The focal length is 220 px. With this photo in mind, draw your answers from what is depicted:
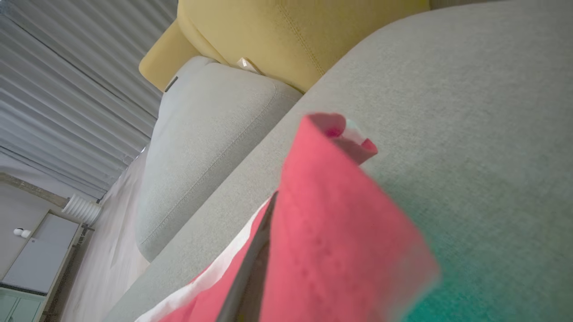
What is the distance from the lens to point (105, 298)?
51.28 inches

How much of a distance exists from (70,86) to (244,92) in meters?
3.45

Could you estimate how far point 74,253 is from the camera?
2.37 m

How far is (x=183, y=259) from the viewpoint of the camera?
26.7 centimetres

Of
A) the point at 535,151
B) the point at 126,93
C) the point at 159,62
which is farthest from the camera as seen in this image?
the point at 126,93

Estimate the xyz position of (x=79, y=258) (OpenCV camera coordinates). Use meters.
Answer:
(-2.185, 0.843, 2.243)

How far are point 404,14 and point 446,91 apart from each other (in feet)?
1.22

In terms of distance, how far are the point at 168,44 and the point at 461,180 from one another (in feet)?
9.01

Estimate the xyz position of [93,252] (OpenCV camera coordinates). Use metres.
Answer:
(-1.837, 0.703, 2.032)

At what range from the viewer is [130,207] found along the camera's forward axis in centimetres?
201.5

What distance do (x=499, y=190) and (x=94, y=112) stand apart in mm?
3943

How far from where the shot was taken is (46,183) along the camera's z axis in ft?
9.05

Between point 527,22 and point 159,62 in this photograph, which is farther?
point 159,62

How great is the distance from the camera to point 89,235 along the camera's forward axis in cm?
252.5

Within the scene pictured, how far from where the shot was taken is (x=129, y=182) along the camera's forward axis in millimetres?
2624

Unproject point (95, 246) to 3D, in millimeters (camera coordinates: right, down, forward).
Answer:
(-1884, 663, 2112)

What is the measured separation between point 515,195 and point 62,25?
391.9cm

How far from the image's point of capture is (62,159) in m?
2.94

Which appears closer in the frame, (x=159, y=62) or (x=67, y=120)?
(x=159, y=62)

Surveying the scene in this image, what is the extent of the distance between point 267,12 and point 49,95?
372.0 cm

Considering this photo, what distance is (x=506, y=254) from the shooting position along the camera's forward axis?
0.328 ft

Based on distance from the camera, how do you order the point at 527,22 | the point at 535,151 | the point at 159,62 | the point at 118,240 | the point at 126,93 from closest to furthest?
the point at 535,151 → the point at 527,22 → the point at 118,240 → the point at 159,62 → the point at 126,93

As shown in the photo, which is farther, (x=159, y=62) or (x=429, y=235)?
(x=159, y=62)
